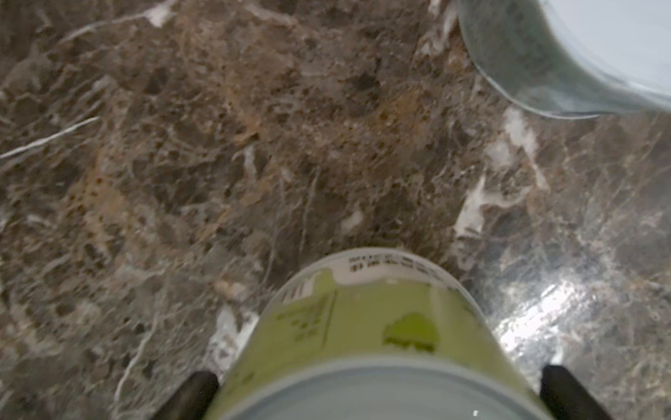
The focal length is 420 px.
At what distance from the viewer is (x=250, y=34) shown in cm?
13.9

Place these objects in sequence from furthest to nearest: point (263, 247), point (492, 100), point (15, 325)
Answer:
point (15, 325) → point (263, 247) → point (492, 100)

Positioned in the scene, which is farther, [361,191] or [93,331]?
[93,331]

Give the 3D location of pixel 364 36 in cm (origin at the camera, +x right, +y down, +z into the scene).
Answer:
(1.0, -5.5, 13.3)

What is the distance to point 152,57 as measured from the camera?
0.146m

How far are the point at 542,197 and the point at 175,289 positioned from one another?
132 millimetres

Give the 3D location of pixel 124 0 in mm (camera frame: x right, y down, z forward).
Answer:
(-72, -68, 144)

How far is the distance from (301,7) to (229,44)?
2.7 cm

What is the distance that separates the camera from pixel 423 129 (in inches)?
5.35

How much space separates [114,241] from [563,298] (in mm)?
158

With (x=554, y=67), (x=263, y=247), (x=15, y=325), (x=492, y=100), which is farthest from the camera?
(x=15, y=325)

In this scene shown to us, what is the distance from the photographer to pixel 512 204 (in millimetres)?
136

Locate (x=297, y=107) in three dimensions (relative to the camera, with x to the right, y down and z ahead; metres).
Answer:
(-0.012, -0.033, 0.141)

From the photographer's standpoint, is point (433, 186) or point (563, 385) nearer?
point (563, 385)

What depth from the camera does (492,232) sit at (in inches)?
5.45

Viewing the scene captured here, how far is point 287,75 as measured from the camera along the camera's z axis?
0.459 feet

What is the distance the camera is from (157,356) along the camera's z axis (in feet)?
0.543

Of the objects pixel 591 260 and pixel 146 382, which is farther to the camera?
pixel 146 382

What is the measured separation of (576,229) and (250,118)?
0.382 feet

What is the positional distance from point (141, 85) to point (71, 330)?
0.287 ft

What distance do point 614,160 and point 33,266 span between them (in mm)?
207

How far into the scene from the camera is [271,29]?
138mm

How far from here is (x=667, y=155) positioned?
0.410ft
